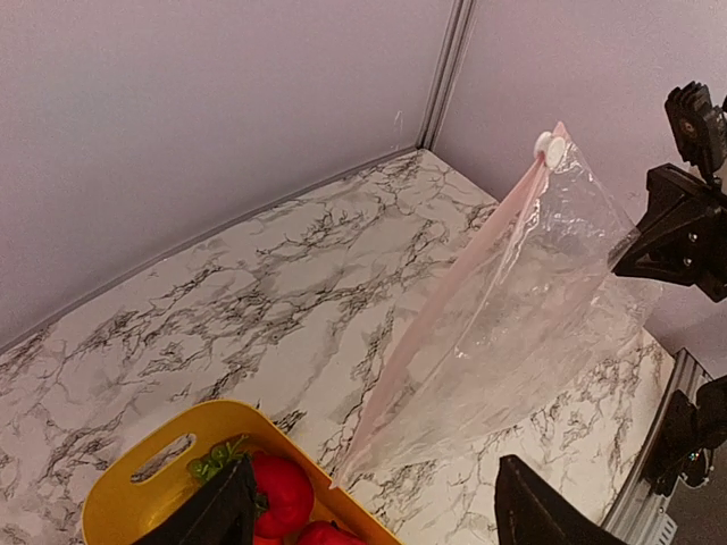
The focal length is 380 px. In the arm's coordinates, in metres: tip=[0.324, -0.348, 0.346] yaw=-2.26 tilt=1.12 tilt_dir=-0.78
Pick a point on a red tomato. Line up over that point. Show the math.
Red tomato: pixel (286, 496)
Spot straight below the gripper: (325, 525)
Error right in the image ≈ -0.035 m
Error up in the image ≈ 0.020 m
Image right, in the arm's axes = (cos(yaw), sin(yaw)) = (cos(-2.26), sin(-2.26)) = (-0.636, -0.772)
Image up, in the arm's axes = (-sin(yaw), cos(yaw)) = (0.772, -0.636)
Move = error right · image right + error up · image up = -0.035 · (-0.636, -0.772) + 0.020 · (0.772, -0.636) = (0.038, 0.014) m
Target = tip + move = (0.324, -0.348) + (0.038, 0.014) = (0.362, -0.334) m
Distance to move = √(0.038² + 0.014²) = 0.040 m
Already lined up (within 0.02 m)? 0.040 ≥ 0.02, so no
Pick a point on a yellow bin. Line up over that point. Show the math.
Yellow bin: pixel (122, 510)
Spot straight below the gripper: (325, 525)
Error right in the image ≈ -0.198 m
Error up in the image ≈ -0.016 m (as if seen from straight overhead; perspective puts the point's pixel above the landing spot)
Image right, in the arm's axes = (cos(yaw), sin(yaw)) = (cos(-2.26), sin(-2.26)) = (-0.636, -0.772)
Image up, in the arm's axes = (-sin(yaw), cos(yaw)) = (0.772, -0.636)
Move = error right · image right + error up · image up = -0.198 · (-0.636, -0.772) + (-0.016) · (0.772, -0.636) = (0.114, 0.163) m
Target = tip + move = (0.324, -0.348) + (0.114, 0.163) = (0.438, -0.185) m
Distance to move = √(0.114² + 0.163²) = 0.199 m
Already lined up (within 0.02 m)? 0.199 ≥ 0.02, so no
